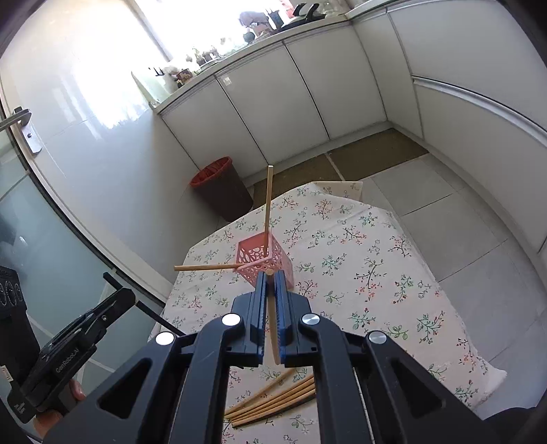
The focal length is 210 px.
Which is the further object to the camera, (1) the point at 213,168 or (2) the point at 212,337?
(1) the point at 213,168

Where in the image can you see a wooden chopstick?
[273,329]

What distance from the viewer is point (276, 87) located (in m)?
0.967

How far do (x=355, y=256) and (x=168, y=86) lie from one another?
1.576 metres

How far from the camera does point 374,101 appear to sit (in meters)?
0.998

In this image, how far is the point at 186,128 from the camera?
1.093m

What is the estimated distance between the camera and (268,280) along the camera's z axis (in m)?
0.119

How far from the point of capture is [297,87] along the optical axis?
967 mm

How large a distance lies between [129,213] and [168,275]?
0.286 m

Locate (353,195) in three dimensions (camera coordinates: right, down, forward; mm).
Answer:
(240, -80, 611)

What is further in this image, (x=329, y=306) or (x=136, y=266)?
(x=136, y=266)

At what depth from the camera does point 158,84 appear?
105.6 cm

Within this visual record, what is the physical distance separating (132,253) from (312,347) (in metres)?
0.609

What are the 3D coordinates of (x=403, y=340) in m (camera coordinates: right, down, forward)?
(0.188, 0.169, 0.230)

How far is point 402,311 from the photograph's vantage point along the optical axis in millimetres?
262

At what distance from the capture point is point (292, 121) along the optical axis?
1102mm

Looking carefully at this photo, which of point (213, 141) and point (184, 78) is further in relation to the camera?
point (184, 78)

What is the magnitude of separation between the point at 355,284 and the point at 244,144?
1060 millimetres

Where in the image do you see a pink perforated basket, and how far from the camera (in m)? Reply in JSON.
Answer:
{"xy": [266, 261], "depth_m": 0.341}
